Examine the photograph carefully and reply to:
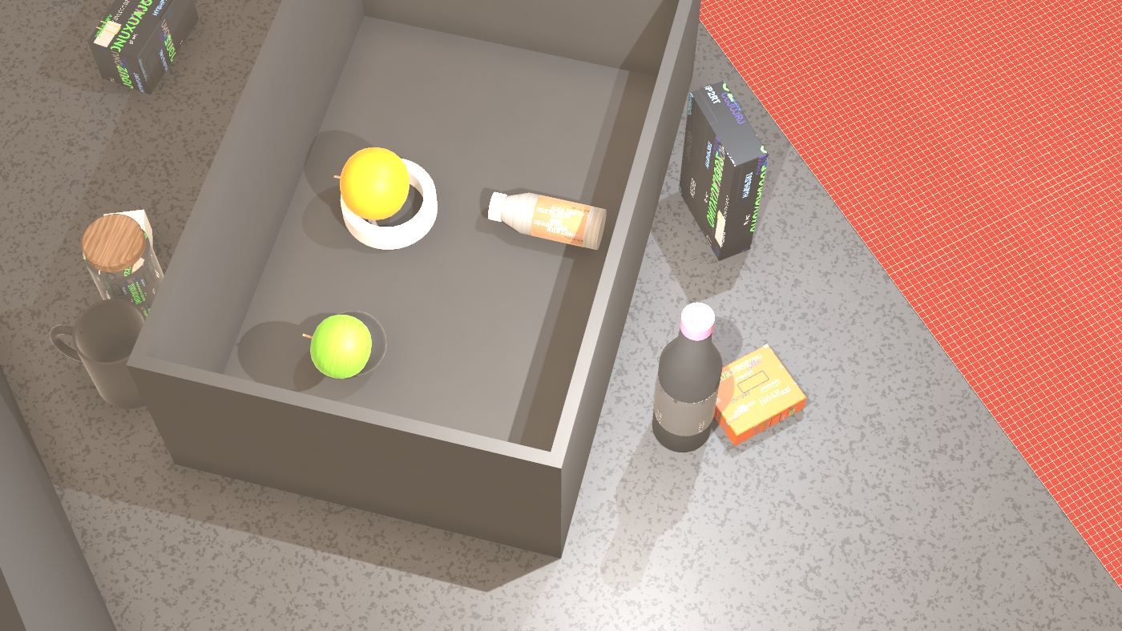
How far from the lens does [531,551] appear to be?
1.661 metres

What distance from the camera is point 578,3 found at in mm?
1854

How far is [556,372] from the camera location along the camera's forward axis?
1.751 metres

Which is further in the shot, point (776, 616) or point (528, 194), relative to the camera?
point (528, 194)

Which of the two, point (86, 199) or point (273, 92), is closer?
point (273, 92)

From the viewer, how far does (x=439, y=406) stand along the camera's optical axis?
5.685 feet

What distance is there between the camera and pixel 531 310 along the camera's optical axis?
5.861 ft

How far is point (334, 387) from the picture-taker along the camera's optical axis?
1743 mm

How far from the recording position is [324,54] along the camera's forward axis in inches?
72.93

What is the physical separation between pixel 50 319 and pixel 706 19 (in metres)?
1.479

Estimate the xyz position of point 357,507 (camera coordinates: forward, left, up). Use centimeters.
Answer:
(167.8, 20.1, -19.0)

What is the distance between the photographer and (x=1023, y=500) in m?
1.687

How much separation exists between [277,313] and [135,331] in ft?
0.483

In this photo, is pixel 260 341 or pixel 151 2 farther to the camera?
pixel 151 2

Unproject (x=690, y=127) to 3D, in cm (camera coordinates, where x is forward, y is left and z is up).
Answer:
(174.1, -13.3, 19.3)

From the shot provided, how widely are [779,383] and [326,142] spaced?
1.882 feet

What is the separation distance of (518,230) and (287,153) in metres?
0.258
